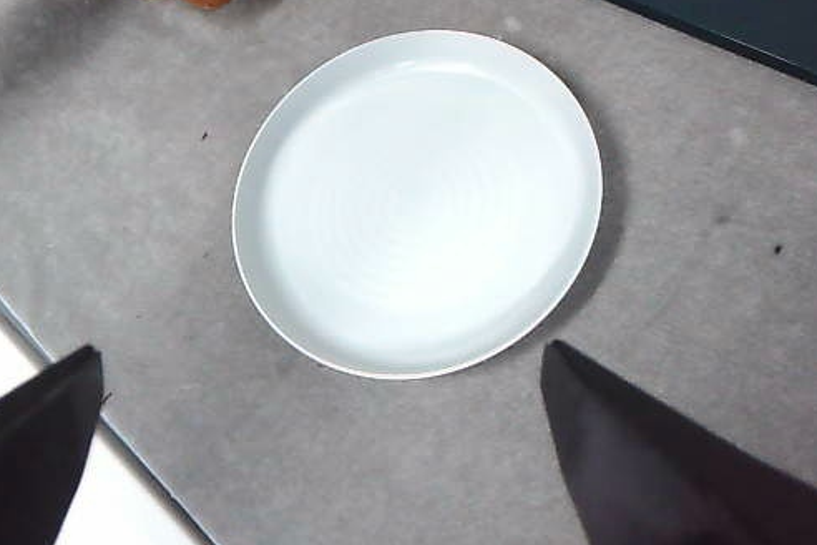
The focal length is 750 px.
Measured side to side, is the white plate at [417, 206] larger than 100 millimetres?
Yes

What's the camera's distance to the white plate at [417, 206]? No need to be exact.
Approx. 38 centimetres

